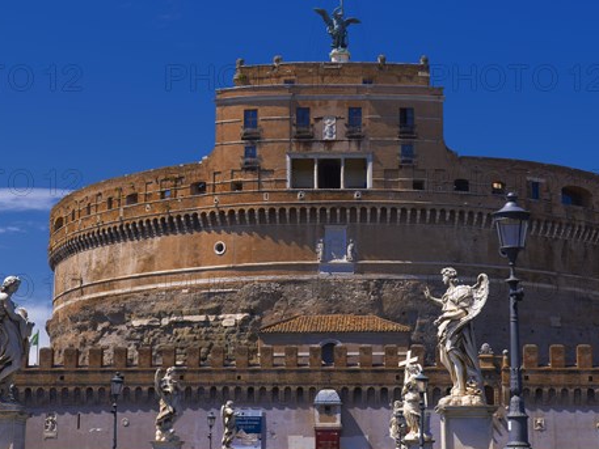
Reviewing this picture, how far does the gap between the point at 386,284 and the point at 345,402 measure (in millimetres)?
10457

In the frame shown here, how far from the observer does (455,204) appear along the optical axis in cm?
6928

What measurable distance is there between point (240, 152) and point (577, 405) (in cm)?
2160

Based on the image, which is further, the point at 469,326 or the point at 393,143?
the point at 393,143

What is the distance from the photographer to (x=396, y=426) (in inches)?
1855

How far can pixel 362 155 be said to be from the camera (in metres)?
69.5

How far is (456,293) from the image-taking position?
20702 mm

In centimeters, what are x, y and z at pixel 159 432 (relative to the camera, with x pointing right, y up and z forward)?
(-383, -569, 3798)

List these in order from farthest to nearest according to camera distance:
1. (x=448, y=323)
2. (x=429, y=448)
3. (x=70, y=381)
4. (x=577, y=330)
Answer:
(x=577, y=330), (x=70, y=381), (x=429, y=448), (x=448, y=323)

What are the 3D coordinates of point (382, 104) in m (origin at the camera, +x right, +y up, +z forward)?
(4.14, 6.04, 69.62)

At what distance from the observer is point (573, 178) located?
7330cm

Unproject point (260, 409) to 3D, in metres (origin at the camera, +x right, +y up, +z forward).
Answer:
(-1.68, -7.91, 59.53)

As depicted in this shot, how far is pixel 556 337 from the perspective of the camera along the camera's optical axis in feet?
231

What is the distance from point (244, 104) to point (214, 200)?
16.9ft

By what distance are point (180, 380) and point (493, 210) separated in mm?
19604

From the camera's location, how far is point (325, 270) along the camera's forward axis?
6845 cm

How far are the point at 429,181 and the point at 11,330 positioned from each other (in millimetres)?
51675

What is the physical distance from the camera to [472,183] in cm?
7003

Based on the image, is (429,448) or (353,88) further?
(353,88)

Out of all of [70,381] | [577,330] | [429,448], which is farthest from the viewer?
[577,330]

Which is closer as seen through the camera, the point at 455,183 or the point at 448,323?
the point at 448,323

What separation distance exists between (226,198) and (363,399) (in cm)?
1503

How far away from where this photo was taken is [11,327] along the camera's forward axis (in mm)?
18771
